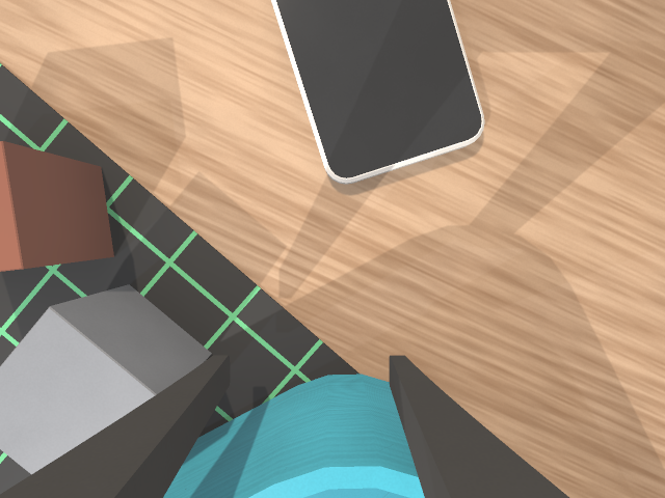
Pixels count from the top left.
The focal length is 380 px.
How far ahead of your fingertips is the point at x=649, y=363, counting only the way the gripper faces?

3.0 centimetres

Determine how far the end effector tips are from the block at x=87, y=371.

8.0 centimetres

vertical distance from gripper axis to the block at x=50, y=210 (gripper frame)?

up: 6.5 centimetres

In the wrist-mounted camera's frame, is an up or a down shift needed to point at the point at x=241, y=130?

up

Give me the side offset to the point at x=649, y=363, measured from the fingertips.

right: 16.5 centimetres

